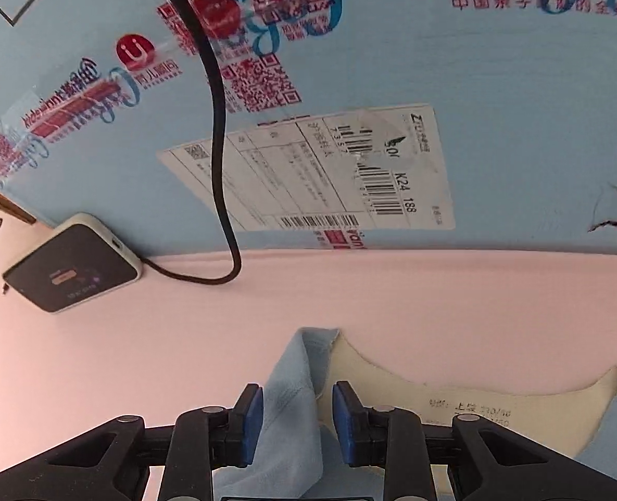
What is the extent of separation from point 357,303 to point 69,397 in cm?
24.4

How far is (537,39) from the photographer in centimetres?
8.3

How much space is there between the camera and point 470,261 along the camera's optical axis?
0.582ft

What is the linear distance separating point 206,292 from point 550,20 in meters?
0.23

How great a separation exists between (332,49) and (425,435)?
0.11 metres

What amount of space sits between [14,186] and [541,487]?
0.32 meters

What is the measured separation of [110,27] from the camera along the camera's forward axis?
10.8 centimetres

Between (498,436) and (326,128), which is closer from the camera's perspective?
(498,436)

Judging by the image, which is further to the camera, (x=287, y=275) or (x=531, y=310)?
(x=287, y=275)

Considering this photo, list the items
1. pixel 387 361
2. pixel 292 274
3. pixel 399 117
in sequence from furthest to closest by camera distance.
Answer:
1. pixel 292 274
2. pixel 387 361
3. pixel 399 117

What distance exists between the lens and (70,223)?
0.775 ft

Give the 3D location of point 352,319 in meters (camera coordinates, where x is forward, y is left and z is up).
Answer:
(0.190, -0.022, -0.034)

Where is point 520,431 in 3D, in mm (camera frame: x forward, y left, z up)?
(130, -88, -71)

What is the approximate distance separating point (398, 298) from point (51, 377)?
0.30m

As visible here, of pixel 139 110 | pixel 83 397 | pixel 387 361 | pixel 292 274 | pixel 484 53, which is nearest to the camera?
pixel 484 53

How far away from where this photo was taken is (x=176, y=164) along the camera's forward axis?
0.584 ft

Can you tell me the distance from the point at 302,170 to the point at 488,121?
0.262ft

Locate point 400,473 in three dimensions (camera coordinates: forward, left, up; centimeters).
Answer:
(6.2, -1.7, -4.1)

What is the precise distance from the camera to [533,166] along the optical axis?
0.12 metres

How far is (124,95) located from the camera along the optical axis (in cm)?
13.9

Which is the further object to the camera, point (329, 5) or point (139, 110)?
point (139, 110)

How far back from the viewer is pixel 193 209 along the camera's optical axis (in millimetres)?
212

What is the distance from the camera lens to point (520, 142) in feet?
0.38
